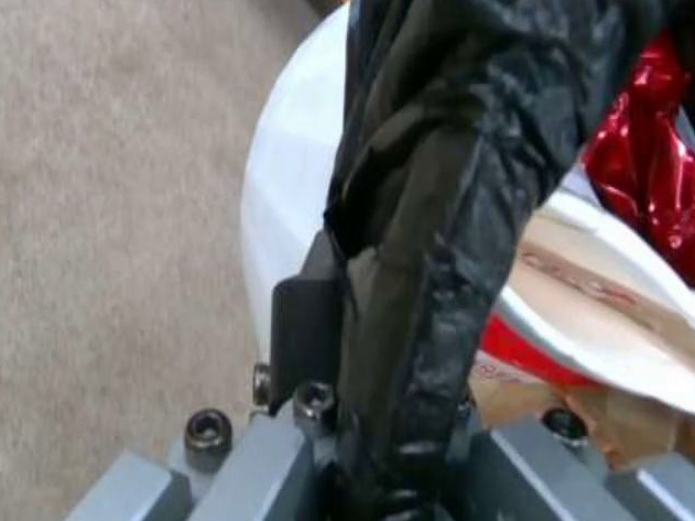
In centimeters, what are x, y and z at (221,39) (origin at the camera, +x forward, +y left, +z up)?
(88.4, 21.1, 27.8)

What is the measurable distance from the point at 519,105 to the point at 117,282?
588mm

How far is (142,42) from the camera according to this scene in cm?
76.3

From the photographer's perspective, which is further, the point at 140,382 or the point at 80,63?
the point at 80,63

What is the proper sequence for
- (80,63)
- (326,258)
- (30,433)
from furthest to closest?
1. (80,63)
2. (30,433)
3. (326,258)

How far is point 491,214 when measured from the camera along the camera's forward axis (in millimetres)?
76

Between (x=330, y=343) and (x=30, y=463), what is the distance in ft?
1.54

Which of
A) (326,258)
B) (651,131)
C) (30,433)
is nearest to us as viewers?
(326,258)

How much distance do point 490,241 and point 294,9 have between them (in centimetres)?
106.2

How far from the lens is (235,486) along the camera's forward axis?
0.248 feet

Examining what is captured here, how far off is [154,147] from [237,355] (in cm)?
24.1

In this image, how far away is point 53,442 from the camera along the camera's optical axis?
47.9cm

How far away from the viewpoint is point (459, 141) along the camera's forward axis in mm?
75

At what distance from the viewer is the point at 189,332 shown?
0.63 metres

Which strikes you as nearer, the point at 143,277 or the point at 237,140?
the point at 143,277

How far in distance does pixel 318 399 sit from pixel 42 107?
64.7 centimetres

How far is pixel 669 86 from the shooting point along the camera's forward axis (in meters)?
0.21

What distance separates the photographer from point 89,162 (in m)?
0.62

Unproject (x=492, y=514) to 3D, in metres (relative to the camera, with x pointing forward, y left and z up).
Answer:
(0.088, -0.023, -0.031)

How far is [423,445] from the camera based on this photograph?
78mm

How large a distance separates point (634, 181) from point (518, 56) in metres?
0.16

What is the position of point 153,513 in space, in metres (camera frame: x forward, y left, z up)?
(0.074, 0.028, -0.027)

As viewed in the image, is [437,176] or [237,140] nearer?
[437,176]
